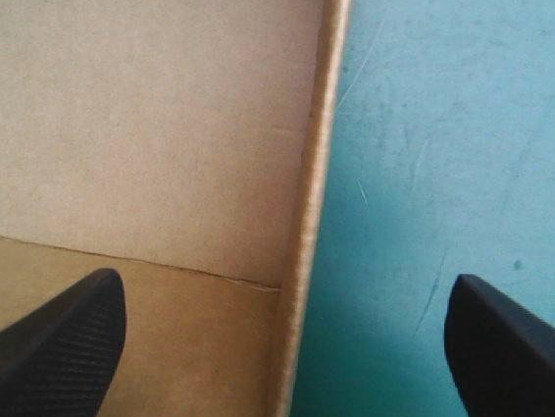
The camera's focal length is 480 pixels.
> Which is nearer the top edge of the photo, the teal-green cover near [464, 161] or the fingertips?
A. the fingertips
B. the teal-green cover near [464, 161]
B
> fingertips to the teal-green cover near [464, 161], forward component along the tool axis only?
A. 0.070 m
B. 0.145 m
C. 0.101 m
C
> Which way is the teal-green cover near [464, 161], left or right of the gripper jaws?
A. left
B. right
B
